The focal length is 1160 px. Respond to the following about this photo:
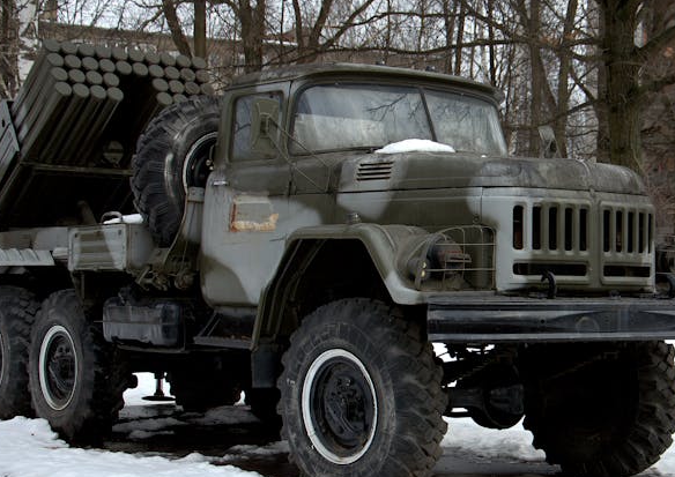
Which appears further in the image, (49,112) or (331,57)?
(331,57)

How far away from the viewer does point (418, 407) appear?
6241 millimetres

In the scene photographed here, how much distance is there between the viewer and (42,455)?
26.1ft

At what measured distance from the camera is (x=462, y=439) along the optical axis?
9.51 meters

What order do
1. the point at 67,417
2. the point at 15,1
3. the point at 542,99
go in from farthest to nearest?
the point at 542,99
the point at 15,1
the point at 67,417

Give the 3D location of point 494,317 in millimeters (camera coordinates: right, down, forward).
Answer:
(824, 413, 6068)

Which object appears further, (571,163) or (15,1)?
(15,1)

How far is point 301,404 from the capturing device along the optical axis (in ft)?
22.7

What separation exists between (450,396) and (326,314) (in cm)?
92

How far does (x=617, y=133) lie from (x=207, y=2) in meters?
10.3

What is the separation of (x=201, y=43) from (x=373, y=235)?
13.1 metres

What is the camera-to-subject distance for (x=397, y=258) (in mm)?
6341

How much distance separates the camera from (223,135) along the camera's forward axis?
8.25m

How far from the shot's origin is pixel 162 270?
8.49 m

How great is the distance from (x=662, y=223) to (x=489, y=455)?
18.6 m

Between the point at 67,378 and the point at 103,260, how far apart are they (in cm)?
127

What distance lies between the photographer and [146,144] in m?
8.58

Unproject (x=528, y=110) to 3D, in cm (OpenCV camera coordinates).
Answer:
(405, -272, 2448)

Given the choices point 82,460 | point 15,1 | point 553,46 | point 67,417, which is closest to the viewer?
point 82,460

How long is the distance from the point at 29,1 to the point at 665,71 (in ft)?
30.7

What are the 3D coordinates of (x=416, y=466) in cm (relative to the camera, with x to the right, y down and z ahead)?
(43, 123, 624)

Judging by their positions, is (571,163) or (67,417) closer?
(571,163)

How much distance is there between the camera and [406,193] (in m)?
6.93
